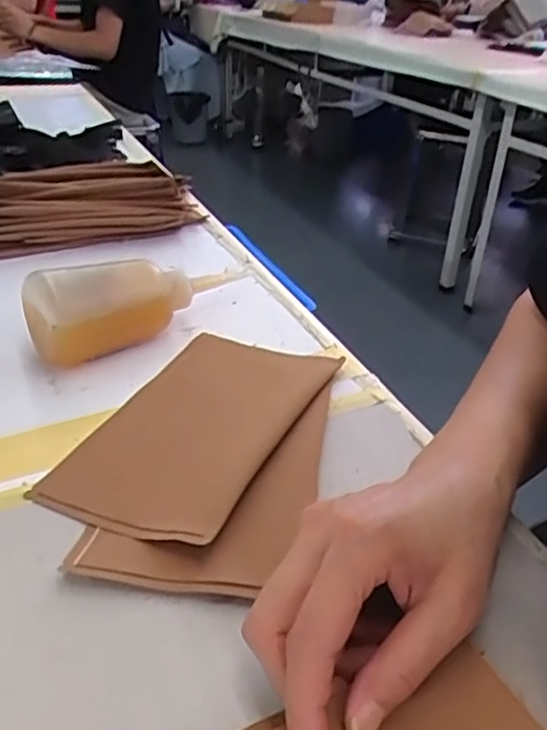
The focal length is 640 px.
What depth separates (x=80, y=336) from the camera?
1.427 feet

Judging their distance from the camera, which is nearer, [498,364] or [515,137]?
[498,364]

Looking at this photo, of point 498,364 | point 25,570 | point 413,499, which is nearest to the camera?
point 413,499

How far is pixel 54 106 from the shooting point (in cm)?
130.2

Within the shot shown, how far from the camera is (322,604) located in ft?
0.762

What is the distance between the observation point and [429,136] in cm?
259.3

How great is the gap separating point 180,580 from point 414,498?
11.2 centimetres

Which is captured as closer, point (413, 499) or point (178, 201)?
point (413, 499)

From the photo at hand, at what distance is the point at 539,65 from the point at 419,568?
7.958 feet

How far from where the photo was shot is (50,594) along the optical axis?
295mm

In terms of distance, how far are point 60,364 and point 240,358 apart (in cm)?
12.3

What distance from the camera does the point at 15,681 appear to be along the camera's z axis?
10.33 inches

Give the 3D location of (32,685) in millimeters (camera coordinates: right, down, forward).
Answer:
(-97, 129, 261)

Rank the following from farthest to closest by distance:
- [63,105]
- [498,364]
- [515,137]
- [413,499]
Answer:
[515,137] → [63,105] → [498,364] → [413,499]

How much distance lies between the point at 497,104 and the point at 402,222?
669 mm

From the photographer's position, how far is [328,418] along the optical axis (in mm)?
397

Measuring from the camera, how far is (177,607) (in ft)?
0.935

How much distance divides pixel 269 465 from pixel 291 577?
104mm

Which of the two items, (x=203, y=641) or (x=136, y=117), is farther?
(x=136, y=117)

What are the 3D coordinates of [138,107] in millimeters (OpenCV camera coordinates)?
(-463, -886, 2223)

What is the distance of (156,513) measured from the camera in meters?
0.320

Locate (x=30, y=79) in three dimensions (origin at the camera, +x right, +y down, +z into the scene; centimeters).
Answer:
(-51.4, -60.2, 136.7)

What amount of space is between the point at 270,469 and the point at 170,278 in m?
0.204
